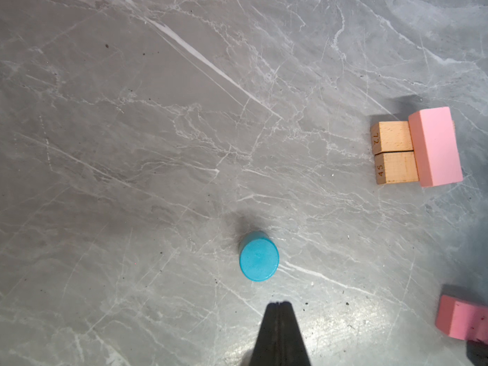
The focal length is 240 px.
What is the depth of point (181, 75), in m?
0.197
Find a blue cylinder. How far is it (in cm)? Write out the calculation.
Pixel: (258, 255)
Edge pixels: (239, 257), (279, 255)
Span in pixels = sqrt((279 - 239)**2 + (257 - 255)**2) = 40 px
Real span ~ 2.8 cm
Distance from the camera = focal length * real span / span in pixels = 240 * 2.8 / 40 = 16.8 cm
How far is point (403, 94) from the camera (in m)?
0.226
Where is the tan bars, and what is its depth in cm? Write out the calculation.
Pixel: (393, 157)
Edge pixels: (375, 169), (415, 166)
Span in pixels = sqrt((415 - 375)**2 + (169 - 166)**2) = 40 px
Real span ~ 3.4 cm
Distance from the camera = focal length * real span / span in pixels = 240 * 3.4 / 40 = 20.4 cm
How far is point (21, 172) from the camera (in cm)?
17.4
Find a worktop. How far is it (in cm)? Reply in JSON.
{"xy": [133, 120], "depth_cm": 18.9}
